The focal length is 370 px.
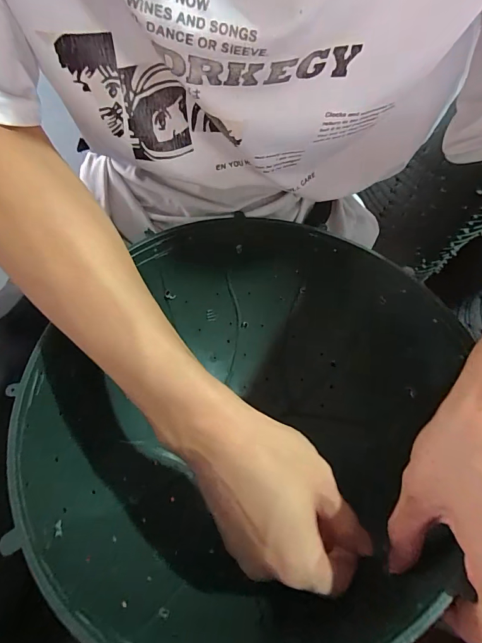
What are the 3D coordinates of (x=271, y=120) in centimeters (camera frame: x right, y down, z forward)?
(2.0, -13.5, 24.4)

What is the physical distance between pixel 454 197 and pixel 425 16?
57.1cm

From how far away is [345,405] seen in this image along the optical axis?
375mm

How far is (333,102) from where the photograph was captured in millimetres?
243

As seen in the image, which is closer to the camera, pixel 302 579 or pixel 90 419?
pixel 302 579

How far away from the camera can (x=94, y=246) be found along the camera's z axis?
0.22m

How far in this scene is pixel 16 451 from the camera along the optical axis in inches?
8.27

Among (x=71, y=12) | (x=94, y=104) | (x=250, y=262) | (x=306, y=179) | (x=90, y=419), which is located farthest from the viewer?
(x=250, y=262)

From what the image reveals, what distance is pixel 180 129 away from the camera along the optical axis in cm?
27.1

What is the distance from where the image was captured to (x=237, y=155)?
306 mm

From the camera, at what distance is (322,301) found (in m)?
0.38

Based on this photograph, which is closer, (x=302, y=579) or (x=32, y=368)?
(x=302, y=579)

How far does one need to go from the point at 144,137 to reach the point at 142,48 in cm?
5.3

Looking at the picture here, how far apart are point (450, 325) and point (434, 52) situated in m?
0.19

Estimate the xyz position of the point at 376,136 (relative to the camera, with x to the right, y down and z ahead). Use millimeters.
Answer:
(119, -164, 330)

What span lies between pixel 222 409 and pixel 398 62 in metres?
0.24

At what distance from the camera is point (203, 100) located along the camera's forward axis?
22.2 centimetres

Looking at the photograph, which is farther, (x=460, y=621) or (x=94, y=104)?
(x=94, y=104)

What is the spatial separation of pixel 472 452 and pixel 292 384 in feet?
0.69

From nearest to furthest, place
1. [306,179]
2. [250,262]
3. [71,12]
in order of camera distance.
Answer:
[71,12], [306,179], [250,262]

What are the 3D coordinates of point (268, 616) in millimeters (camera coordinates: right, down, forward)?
(16, 180, 242)

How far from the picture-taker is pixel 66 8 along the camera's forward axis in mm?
184

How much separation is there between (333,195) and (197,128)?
6.09 inches
